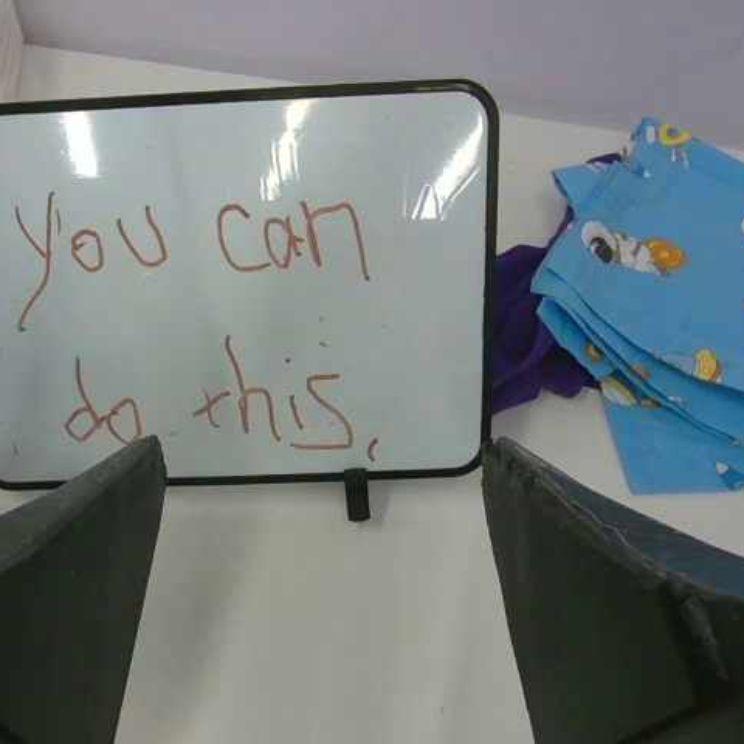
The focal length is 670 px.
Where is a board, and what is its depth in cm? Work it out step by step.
Position in the image: (210, 254)
Opposite edges: (199, 94), (216, 483)
Apparent size = sqrt((216 - 199)^2 + (483 - 94)^2) = 389 px
True size ≈ 20.9 cm
Depth = focal length * true size / apparent size = 670 * 20.9 / 389 = 36.0 cm
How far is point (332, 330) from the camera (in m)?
0.359
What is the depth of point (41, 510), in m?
0.099
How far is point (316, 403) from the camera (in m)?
0.372
